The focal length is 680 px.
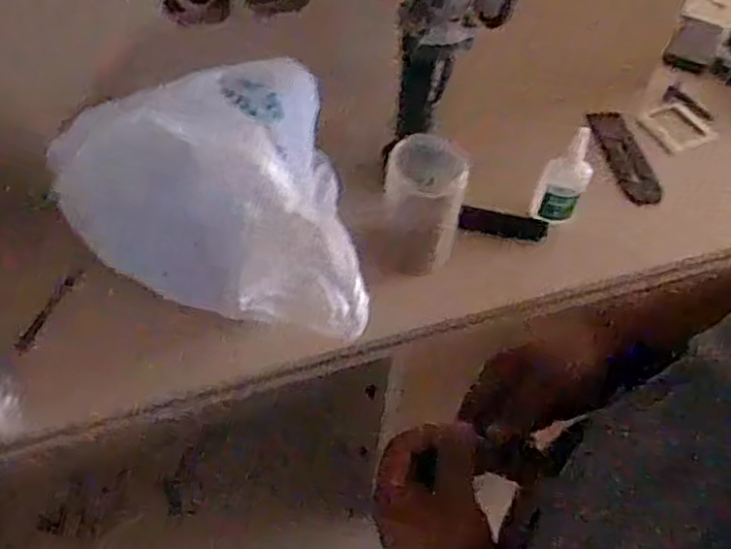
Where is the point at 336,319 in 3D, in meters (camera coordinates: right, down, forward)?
(-0.027, 0.043, 0.652)

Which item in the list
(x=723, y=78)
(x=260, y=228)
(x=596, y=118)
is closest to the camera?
(x=260, y=228)

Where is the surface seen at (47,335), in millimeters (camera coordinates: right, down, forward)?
(-331, 63, 713)

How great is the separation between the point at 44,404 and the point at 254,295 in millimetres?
249

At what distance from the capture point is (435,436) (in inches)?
21.96

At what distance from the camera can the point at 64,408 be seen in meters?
0.703

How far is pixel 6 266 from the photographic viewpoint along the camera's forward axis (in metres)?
0.699

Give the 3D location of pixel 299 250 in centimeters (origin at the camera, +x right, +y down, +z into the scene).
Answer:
(-6.6, -2.4, 67.6)

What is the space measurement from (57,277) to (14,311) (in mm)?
58

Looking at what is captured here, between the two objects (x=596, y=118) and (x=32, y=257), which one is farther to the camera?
(x=596, y=118)

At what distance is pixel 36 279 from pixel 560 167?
0.617 meters

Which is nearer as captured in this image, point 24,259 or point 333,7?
point 24,259

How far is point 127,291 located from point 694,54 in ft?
3.178

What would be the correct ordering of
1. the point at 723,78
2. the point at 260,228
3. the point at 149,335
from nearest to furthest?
the point at 260,228, the point at 149,335, the point at 723,78

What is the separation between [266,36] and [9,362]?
457 millimetres

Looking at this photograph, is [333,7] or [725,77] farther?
[725,77]

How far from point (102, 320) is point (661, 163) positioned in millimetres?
829

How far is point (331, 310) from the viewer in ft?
2.142

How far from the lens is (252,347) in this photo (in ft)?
2.596

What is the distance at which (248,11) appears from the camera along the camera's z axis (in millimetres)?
778

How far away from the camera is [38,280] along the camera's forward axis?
0.719 meters

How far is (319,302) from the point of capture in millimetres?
656

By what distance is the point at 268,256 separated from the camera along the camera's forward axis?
2.171ft
